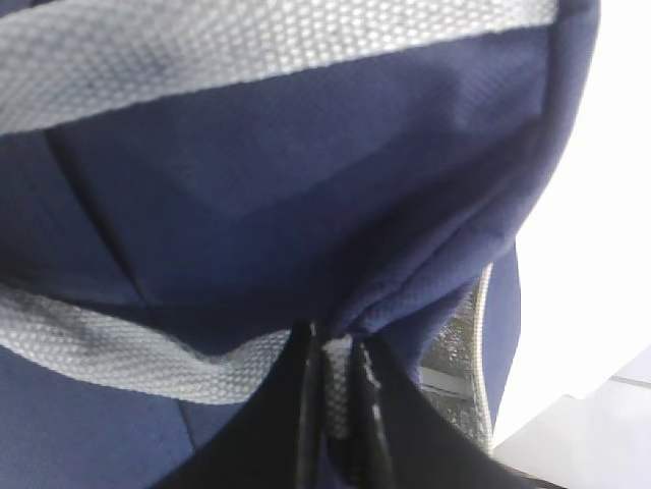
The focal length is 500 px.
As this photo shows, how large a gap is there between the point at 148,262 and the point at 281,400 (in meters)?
0.054

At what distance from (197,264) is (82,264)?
0.025 m

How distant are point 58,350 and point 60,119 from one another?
2.07 inches

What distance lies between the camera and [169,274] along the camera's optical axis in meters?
0.122

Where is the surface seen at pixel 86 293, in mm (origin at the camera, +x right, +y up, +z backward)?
(-56, -15, -118)

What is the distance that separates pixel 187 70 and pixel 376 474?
0.077 meters

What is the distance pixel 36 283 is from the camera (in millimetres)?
113

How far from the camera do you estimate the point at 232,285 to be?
0.129m

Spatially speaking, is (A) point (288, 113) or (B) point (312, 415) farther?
(A) point (288, 113)

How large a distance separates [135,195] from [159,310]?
3.3 cm

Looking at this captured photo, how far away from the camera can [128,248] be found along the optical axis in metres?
0.115

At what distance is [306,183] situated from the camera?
0.392 ft

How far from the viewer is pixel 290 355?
99mm

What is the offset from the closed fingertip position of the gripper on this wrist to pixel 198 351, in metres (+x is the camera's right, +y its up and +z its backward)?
(-0.036, 0.002, -0.014)

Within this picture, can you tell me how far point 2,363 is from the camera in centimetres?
11.5

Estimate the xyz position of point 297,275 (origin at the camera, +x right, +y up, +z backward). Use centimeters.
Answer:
(-0.7, -1.3, -13.4)

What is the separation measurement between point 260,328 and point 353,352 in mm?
42

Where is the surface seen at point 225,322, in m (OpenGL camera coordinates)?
(-0.027, -0.025, -0.133)

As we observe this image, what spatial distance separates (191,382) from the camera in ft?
0.412

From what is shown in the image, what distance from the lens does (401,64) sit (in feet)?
0.375

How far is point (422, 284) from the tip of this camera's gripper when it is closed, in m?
0.030

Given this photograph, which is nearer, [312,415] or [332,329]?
[312,415]
